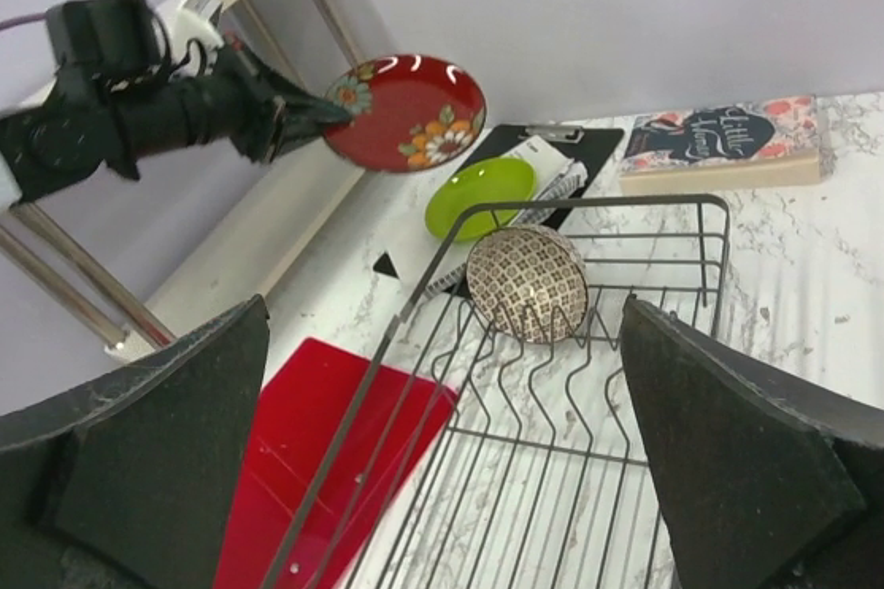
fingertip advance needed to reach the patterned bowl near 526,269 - 24.6cm.
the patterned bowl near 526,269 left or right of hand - Right.
